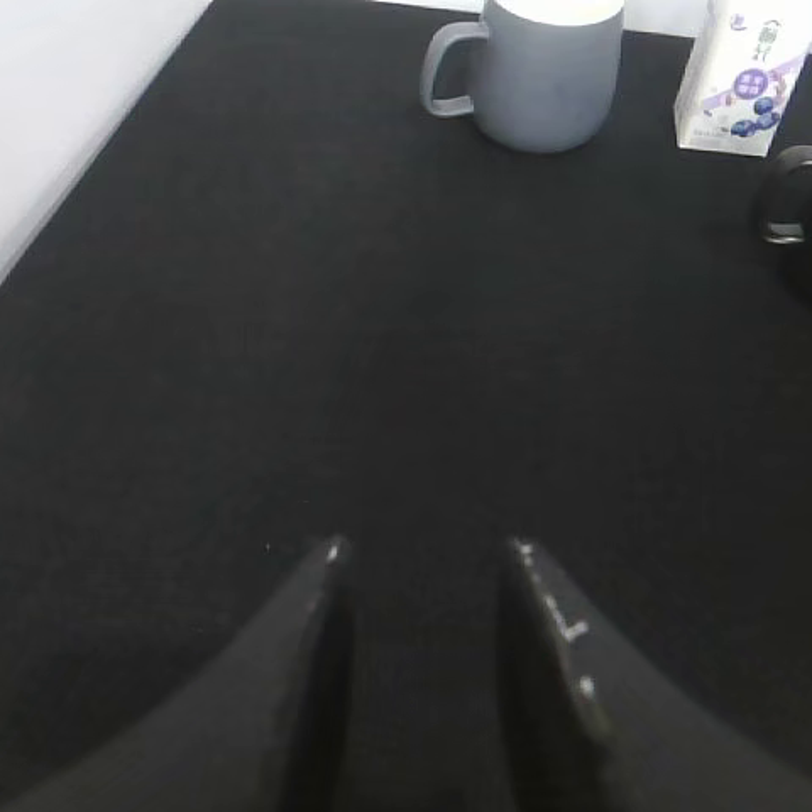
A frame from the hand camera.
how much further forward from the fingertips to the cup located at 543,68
39.7 centimetres

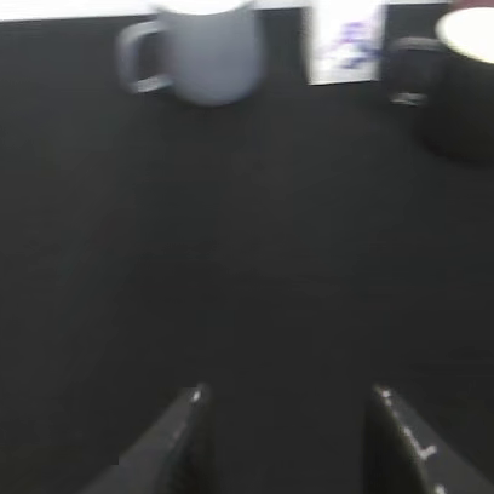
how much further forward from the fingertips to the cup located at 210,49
39.7 centimetres

